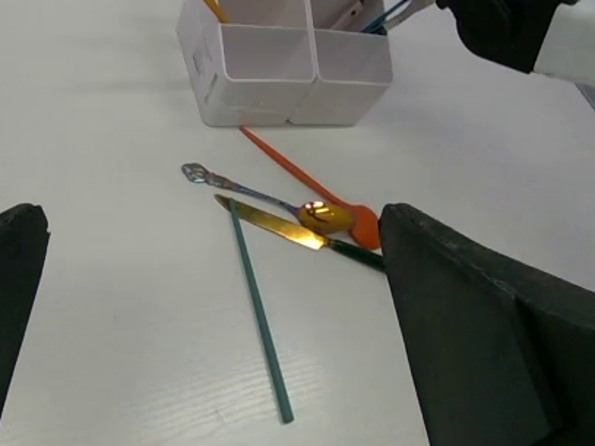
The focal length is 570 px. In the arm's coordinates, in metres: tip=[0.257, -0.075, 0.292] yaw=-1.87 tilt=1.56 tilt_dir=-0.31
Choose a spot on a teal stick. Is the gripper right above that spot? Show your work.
Teal stick: at (285, 413)
Where the gripper would land: (82, 443)
Offset right in the picture ~ 0.141 m
Offset up in the picture ~ 0.027 m
Picture right, in the arm's axes = (cos(yaw), sin(yaw)) = (cos(-1.87), sin(-1.87)) = (-0.295, -0.956)
Picture up, in the arm's axes = (-sin(yaw), cos(yaw)) = (0.956, -0.295)
Move = offset right * picture right + offset up * picture up = 0.141 * (-0.295, -0.956) + 0.027 * (0.956, -0.295) = (-0.016, -0.143) m
Goal = tip + move = (0.257, -0.075) + (-0.016, -0.143) = (0.241, -0.218) m
Distance to move = sqrt((-0.016)**2 + (-0.143)**2) = 0.144 m
Lined up (within 0.02 m)? 0.144 >= 0.02, so no
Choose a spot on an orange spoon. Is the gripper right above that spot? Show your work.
Orange spoon: at (364, 231)
Where the gripper would land: (82, 443)
Offset right in the picture ~ 0.227 m
Offset up in the picture ~ 0.188 m
Picture right, in the arm's axes = (cos(yaw), sin(yaw)) = (cos(-1.87), sin(-1.87)) = (-0.295, -0.956)
Picture up, in the arm's axes = (-sin(yaw), cos(yaw)) = (0.956, -0.295)
Move = offset right * picture right + offset up * picture up = 0.227 * (-0.295, -0.956) + 0.188 * (0.956, -0.295) = (0.113, -0.272) m
Goal = tip + move = (0.257, -0.075) + (0.113, -0.272) = (0.370, -0.347) m
Distance to move = sqrt(0.113**2 + (-0.272)**2) = 0.295 m
Lined up (within 0.02 m)? 0.295 >= 0.02, so no
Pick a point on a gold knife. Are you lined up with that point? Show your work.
Gold knife: at (263, 220)
Where the gripper would land: (82, 443)
Offset right in the picture ~ 0.129 m
Offset up in the picture ~ 0.186 m
Picture right, in the arm's axes = (cos(yaw), sin(yaw)) = (cos(-1.87), sin(-1.87)) = (-0.295, -0.956)
Picture up, in the arm's axes = (-sin(yaw), cos(yaw)) = (0.956, -0.295)
Move = offset right * picture right + offset up * picture up = 0.129 * (-0.295, -0.956) + 0.186 * (0.956, -0.295) = (0.140, -0.178) m
Goal = tip + move = (0.257, -0.075) + (0.140, -0.178) = (0.397, -0.253) m
Distance to move = sqrt(0.140**2 + (-0.178)**2) = 0.226 m
Lined up (within 0.02 m)? 0.226 >= 0.02, so no
